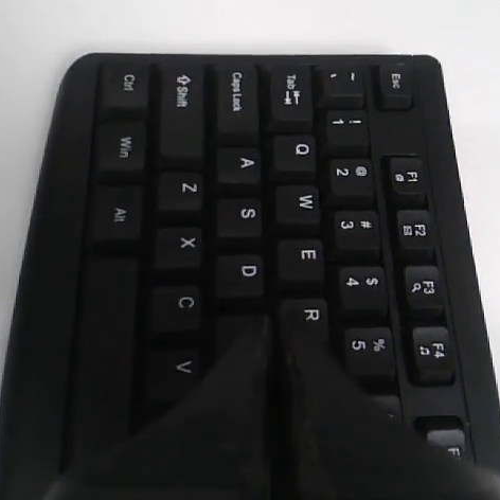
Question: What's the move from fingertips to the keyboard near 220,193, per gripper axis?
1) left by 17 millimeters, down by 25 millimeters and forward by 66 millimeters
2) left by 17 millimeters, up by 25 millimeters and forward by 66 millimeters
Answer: 2

